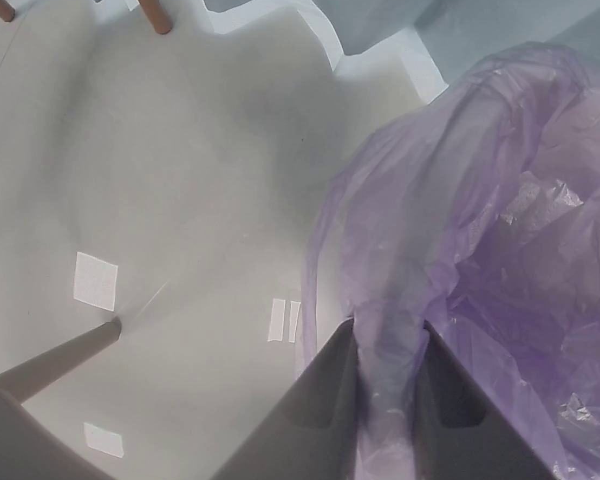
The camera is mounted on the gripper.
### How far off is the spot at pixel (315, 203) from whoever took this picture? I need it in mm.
That's 387 millimeters.

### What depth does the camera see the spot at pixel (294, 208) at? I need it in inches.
15.1 inches, roughly.

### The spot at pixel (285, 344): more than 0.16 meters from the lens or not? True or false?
true

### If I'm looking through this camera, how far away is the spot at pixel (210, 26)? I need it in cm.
About 34.3 centimeters from the camera.

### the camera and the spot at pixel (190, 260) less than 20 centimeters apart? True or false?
false

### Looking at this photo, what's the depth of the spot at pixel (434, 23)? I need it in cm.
About 29.1 centimeters from the camera.

